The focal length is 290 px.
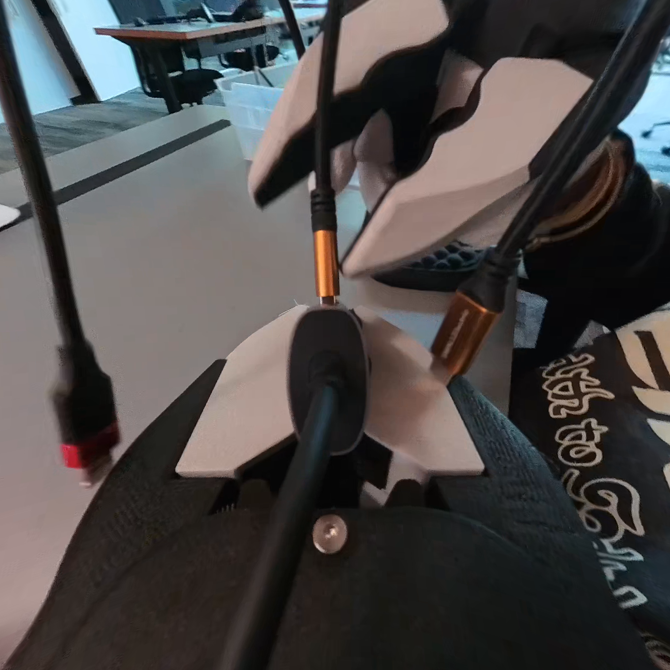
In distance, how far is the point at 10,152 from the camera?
255.3 centimetres

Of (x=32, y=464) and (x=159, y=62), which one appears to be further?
(x=159, y=62)

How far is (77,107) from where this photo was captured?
3474 millimetres

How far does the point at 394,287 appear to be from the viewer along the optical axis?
0.898ft

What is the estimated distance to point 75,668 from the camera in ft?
0.12

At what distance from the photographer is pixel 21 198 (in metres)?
0.40

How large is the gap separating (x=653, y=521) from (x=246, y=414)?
0.20 meters

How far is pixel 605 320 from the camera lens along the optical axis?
0.29 meters

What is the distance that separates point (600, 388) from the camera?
19.7 centimetres

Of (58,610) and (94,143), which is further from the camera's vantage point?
(94,143)

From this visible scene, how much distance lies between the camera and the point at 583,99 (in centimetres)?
8.4

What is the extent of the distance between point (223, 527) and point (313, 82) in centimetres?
11.1

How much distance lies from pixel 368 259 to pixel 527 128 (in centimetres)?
5.7

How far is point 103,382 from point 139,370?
164 mm

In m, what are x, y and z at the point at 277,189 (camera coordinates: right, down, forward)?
(-0.018, -0.044, 0.088)

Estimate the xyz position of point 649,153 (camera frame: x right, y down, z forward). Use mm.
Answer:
(2471, -1428, 2312)

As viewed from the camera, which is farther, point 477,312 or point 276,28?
point 276,28
